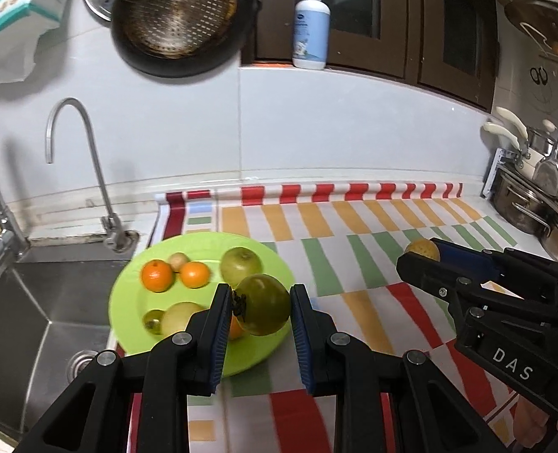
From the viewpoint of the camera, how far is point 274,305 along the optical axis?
10.8cm

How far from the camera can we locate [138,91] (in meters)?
0.33

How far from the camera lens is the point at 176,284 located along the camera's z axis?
0.29m

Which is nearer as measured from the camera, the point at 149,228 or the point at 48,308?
the point at 48,308

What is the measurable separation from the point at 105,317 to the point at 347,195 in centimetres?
47.2

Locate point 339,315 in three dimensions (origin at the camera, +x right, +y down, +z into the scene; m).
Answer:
(0.072, 0.103, 0.279)

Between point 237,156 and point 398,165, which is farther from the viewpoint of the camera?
point 398,165

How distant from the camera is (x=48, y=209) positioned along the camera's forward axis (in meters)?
0.38

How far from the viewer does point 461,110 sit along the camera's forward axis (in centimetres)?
45.3

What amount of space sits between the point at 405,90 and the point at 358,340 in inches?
20.08

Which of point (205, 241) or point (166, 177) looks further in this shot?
point (166, 177)

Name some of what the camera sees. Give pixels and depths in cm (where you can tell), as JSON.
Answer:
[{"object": "green persimmon-like fruit", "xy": [264, 304], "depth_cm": 10.7}, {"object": "sink", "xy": [35, 301]}, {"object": "lime-green plate", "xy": [127, 289], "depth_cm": 26.1}]

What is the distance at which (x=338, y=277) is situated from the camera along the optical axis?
1.082 ft

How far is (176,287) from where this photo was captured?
0.950ft

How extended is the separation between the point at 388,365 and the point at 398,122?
506 millimetres

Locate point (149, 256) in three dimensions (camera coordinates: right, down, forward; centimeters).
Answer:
(-17.4, 4.1, 31.1)

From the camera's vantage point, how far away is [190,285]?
0.928 feet

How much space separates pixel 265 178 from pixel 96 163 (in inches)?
11.63
